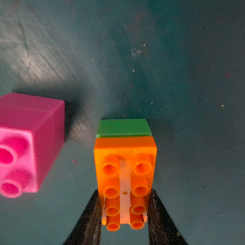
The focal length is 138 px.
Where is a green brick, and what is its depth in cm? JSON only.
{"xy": [123, 127], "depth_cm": 8.6}
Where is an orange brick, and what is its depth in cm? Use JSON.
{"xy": [124, 169], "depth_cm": 7.7}
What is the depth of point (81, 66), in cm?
8.3
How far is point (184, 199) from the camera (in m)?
0.139
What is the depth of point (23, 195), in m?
0.120
